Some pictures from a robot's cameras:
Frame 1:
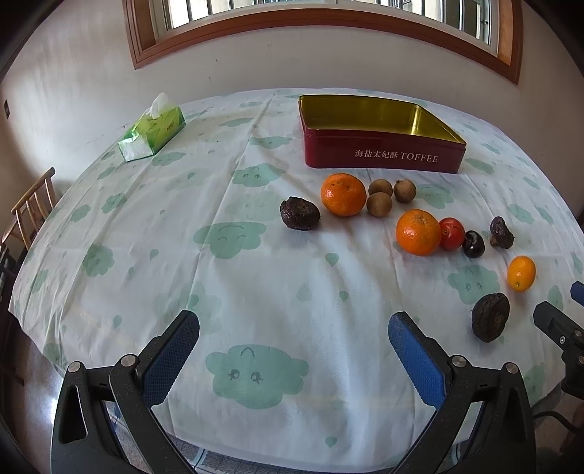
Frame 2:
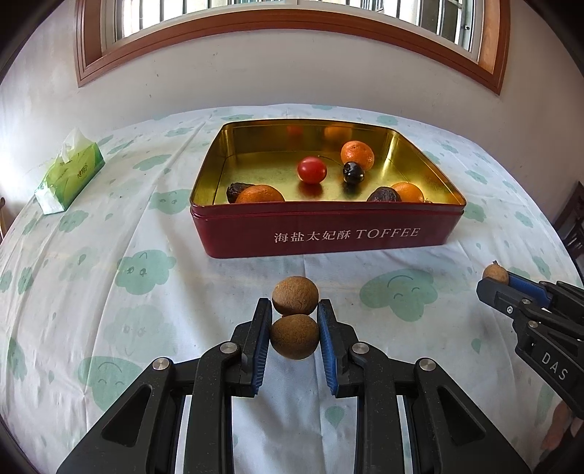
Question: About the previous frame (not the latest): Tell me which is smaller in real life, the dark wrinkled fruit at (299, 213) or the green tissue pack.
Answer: The dark wrinkled fruit.

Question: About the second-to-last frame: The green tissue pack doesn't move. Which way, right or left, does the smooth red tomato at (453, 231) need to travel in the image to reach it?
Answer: Left.

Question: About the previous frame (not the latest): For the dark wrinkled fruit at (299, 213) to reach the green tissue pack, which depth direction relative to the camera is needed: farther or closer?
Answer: Farther.

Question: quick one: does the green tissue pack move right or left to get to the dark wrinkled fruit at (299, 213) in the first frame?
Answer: Right.

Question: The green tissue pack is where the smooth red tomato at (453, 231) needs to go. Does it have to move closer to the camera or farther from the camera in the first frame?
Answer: Farther.

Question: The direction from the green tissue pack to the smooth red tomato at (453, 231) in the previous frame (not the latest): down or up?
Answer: Down.

